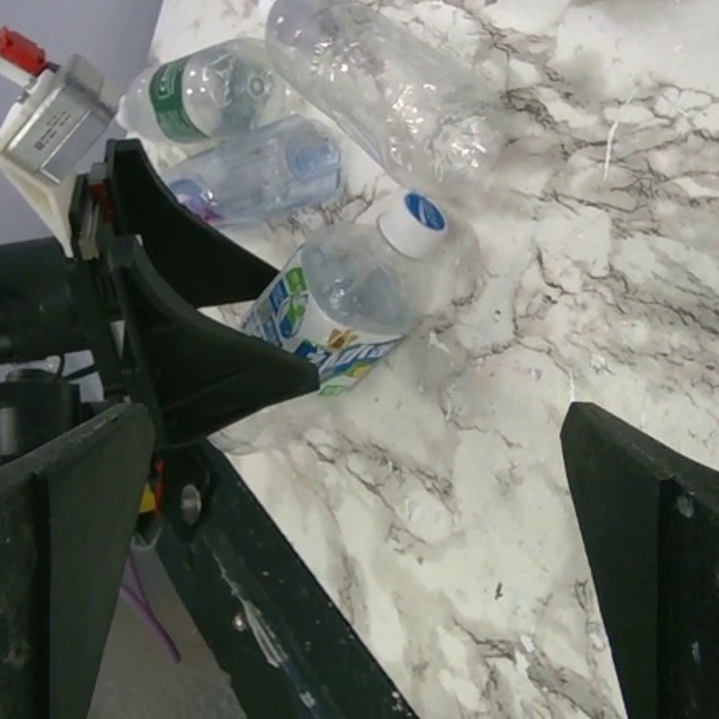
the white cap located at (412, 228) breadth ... 30 millimeters
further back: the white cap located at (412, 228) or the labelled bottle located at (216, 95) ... the labelled bottle
